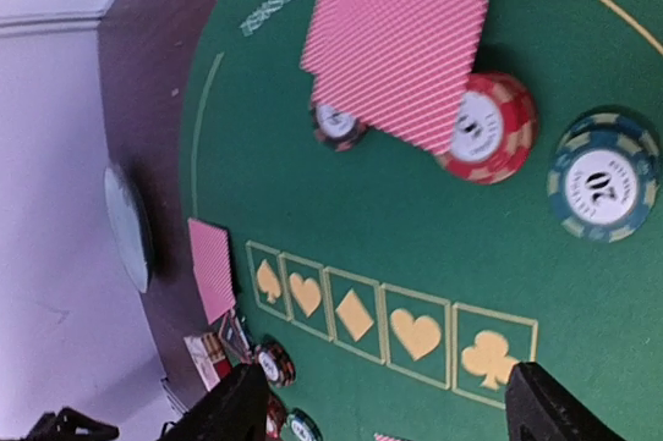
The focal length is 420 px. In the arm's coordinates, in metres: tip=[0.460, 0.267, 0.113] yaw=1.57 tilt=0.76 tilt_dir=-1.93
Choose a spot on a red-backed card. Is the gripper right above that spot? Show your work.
Red-backed card: at (400, 58)
Spot straight below the gripper: (536, 268)
Offset right in the image: about -0.060 m
Offset up in the image: about 0.086 m
Image right, in the arm's axes = (cos(yaw), sin(yaw)) = (cos(1.57), sin(1.57)) = (0.001, 1.000)
Image up, in the arm's axes = (-sin(yaw), cos(yaw)) = (-1.000, 0.001)
Move = offset right * image right + offset up * image up = -0.060 * (0.001, 1.000) + 0.086 * (-1.000, 0.001) = (-0.086, -0.060) m
Goal = tip + move = (0.460, 0.267) + (-0.086, -0.060) = (0.374, 0.207) m
Length of the move = sqrt((-0.086)^2 + (-0.060)^2) = 0.105 m
Lined up (within 0.02 m)? 0.105 >= 0.02, so no
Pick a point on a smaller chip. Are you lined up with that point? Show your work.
Smaller chip: at (305, 428)
Spot straight below the gripper: (536, 268)
Offset right in the image: about -0.172 m
Offset up in the image: about -0.199 m
Image right, in the arm's axes = (cos(yaw), sin(yaw)) = (cos(1.57), sin(1.57)) = (0.001, 1.000)
Image up, in the arm's axes = (-sin(yaw), cos(yaw)) = (-1.000, 0.001)
Move = offset right * image right + offset up * image up = -0.172 * (0.001, 1.000) + (-0.199) * (-1.000, 0.001) = (0.199, -0.172) m
Goal = tip + move = (0.460, 0.267) + (0.199, -0.172) = (0.659, 0.095) m
Length of the move = sqrt(0.199^2 + (-0.172)^2) = 0.263 m
Lined up (within 0.02 m)? 0.263 >= 0.02, so no
